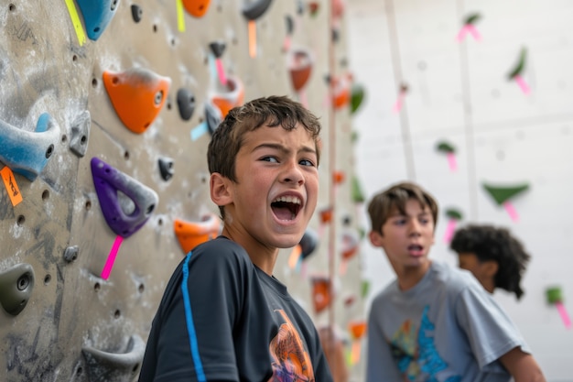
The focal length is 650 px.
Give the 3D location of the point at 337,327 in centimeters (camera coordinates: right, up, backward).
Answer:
(21, -58, -275)

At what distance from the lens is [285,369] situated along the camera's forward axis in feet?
2.80

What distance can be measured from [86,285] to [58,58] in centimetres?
36

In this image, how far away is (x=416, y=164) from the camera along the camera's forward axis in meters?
3.68

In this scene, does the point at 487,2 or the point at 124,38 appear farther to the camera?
the point at 487,2

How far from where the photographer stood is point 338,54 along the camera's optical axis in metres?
3.45

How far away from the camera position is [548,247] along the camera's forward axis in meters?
3.36

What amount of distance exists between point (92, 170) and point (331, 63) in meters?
1.13

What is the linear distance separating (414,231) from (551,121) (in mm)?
2209

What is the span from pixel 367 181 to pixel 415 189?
2156mm

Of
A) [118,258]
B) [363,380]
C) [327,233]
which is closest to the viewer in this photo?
[118,258]

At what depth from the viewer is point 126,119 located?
118 centimetres

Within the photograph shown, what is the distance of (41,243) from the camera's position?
0.94 m

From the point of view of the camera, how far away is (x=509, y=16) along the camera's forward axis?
3594 mm

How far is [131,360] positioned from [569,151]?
291 centimetres

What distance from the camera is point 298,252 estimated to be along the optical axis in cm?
218

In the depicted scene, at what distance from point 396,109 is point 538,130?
79 cm

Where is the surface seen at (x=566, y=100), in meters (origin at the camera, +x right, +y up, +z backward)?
(1.48, 0.48, -3.42)

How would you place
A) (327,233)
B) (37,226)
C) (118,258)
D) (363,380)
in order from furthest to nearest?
(363,380)
(327,233)
(118,258)
(37,226)

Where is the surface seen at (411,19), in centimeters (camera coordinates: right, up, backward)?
(73, 100, -379)

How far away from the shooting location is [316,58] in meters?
2.86

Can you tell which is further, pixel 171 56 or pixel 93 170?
pixel 171 56

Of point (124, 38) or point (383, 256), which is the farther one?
point (383, 256)
